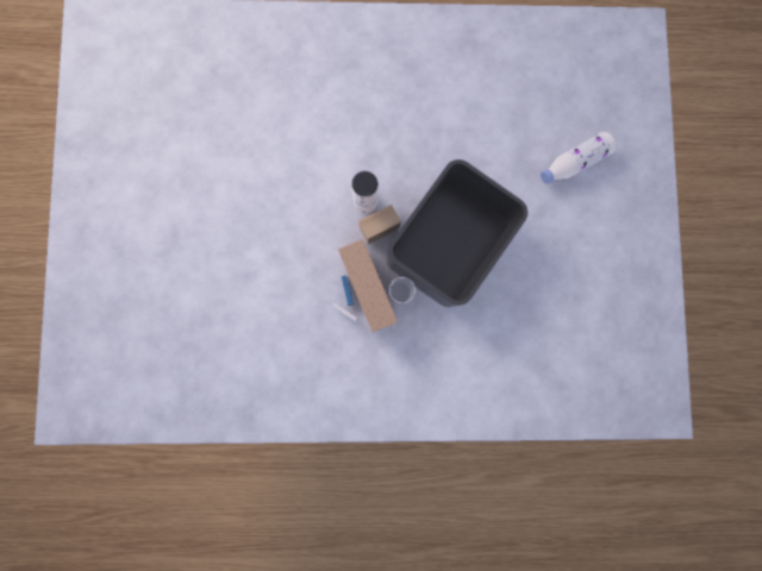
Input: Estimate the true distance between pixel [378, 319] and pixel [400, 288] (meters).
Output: 0.12
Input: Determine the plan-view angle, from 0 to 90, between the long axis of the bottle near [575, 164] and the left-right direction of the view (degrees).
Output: 30
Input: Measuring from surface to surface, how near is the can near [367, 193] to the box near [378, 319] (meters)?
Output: 0.08
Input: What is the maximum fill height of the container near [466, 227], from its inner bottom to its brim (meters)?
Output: 0.10
